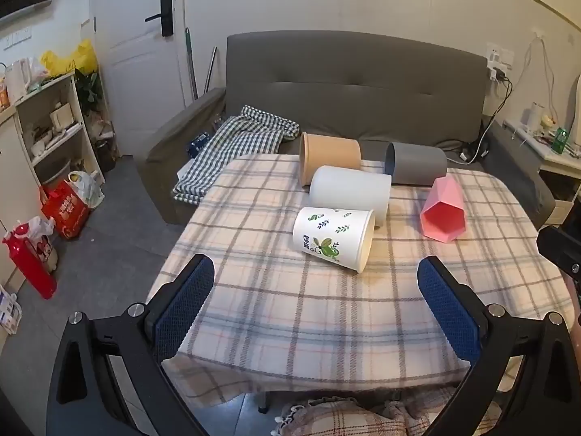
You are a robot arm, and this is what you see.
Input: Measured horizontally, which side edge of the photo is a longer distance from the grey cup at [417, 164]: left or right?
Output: left
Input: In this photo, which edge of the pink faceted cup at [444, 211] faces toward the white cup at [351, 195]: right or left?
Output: left
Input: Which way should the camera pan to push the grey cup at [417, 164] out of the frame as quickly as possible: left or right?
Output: left
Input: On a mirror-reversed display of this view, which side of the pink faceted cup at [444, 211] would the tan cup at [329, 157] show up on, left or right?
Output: right
